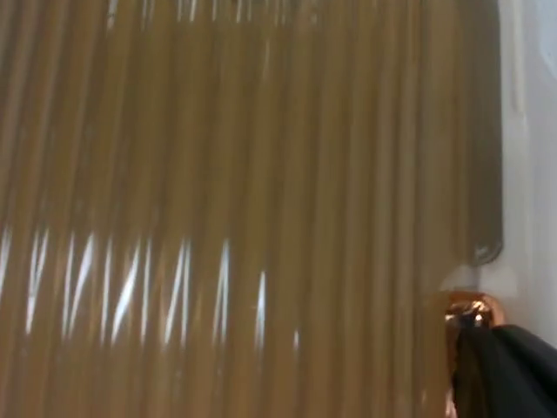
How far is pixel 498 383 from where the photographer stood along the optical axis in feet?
0.297

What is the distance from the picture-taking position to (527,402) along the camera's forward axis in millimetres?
83

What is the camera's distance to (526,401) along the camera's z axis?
0.084m

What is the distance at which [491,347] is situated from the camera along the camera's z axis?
0.341ft

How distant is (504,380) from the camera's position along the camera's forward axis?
91mm
